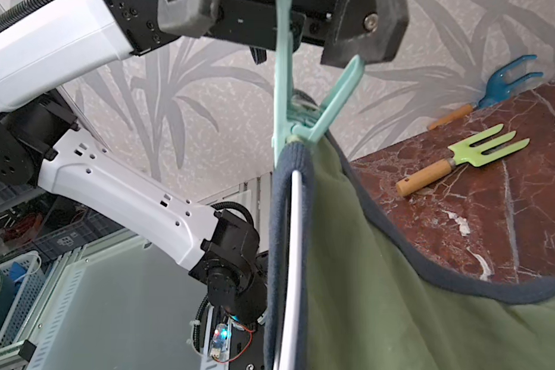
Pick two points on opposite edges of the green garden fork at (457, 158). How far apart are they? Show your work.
Actual size ≈ 18.7 cm
Edges: (397, 184), (515, 134)
Apparent size = sqrt((515 - 397)^2 + (184 - 134)^2) = 128 px
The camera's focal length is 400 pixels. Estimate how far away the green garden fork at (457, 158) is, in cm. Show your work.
Depth = focal length * actual size / apparent size = 400 * 18.7 / 128 = 58.4 cm
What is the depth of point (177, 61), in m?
0.694
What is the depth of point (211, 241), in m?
0.467
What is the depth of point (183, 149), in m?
0.793
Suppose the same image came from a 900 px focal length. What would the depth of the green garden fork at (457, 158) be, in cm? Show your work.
Depth = focal length * actual size / apparent size = 900 * 18.7 / 128 = 131.5 cm
